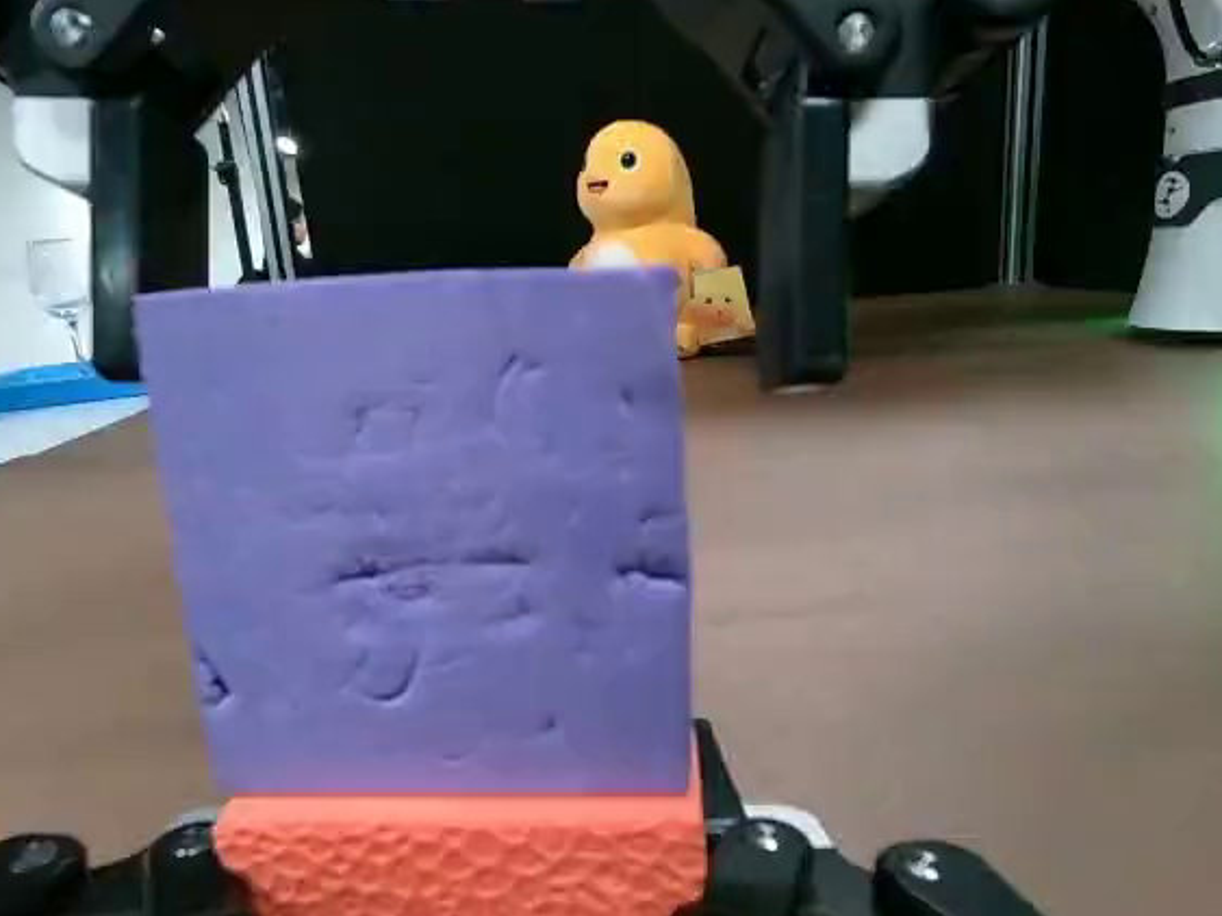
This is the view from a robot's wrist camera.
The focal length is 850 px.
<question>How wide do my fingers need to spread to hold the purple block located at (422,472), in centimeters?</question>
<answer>Roughly 5.8 cm.</answer>
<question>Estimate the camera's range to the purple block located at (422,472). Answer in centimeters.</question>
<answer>It's roughly 9.3 cm from the lens.</answer>
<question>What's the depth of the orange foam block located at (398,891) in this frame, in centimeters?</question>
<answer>10.0 cm from the camera.</answer>
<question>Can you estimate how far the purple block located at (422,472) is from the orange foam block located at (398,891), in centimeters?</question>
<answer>Straight line: 5.0 cm.</answer>
